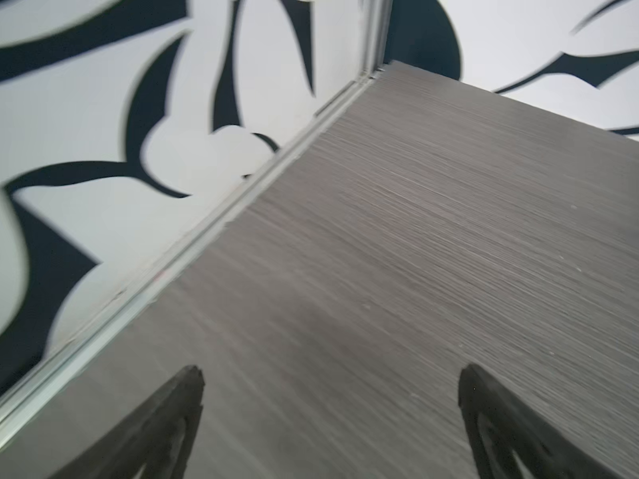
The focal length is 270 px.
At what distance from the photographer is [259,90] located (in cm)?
30.6

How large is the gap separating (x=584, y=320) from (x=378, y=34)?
0.442m

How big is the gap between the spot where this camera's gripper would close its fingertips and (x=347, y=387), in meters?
0.101

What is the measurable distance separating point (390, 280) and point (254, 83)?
9.66 inches

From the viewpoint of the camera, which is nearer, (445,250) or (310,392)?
(310,392)

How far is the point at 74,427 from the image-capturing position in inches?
6.95

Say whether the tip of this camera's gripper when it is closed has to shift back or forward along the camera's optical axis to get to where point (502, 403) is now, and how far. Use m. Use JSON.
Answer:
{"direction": "back", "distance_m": 0.023}

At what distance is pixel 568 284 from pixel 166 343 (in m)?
0.324

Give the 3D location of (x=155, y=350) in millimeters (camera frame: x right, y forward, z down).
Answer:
(-117, 200, 74)

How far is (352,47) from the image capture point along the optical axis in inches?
16.18

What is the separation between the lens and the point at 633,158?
0.305 metres

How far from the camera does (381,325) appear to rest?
205mm

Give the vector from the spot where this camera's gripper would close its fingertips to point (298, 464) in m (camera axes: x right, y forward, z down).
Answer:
(-0.014, 0.068, 0.077)

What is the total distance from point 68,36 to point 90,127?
51 mm

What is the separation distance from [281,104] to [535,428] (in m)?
0.360

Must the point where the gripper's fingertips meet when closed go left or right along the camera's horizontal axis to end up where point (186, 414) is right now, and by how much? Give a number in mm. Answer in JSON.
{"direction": "left", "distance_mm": 45}

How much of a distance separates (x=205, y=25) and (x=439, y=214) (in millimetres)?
266

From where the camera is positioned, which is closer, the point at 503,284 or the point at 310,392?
the point at 310,392

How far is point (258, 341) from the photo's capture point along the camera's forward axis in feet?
0.659

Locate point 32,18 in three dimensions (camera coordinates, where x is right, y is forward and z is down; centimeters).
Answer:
(-16.1, 15.1, -11.6)

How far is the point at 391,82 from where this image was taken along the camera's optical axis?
39.5cm

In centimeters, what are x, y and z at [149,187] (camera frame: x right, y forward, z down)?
(-15.5, 24.8, -4.5)

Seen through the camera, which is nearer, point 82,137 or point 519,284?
point 82,137

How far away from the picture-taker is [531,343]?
19.6 centimetres

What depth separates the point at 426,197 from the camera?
27.4 centimetres
